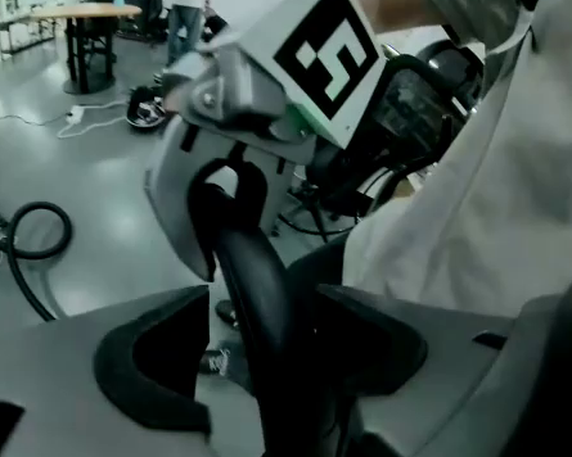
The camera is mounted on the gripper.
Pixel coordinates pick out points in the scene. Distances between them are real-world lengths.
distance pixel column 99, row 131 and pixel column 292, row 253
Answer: 1.637 meters
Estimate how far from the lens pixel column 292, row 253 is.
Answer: 1.224 meters
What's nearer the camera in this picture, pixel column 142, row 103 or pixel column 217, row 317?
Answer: pixel column 217, row 317
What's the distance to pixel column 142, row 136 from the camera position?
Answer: 1.087 meters
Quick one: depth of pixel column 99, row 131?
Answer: 0.914 meters
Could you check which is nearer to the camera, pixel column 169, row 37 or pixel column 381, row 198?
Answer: pixel column 381, row 198
